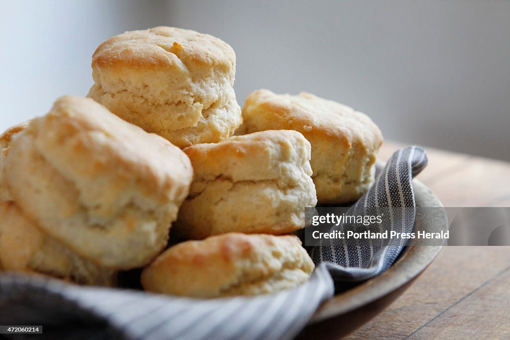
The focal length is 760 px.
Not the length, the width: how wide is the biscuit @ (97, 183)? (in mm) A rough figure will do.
62 millimetres
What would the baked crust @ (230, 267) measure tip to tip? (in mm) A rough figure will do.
61 millimetres
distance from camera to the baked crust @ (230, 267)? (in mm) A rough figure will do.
267 millimetres
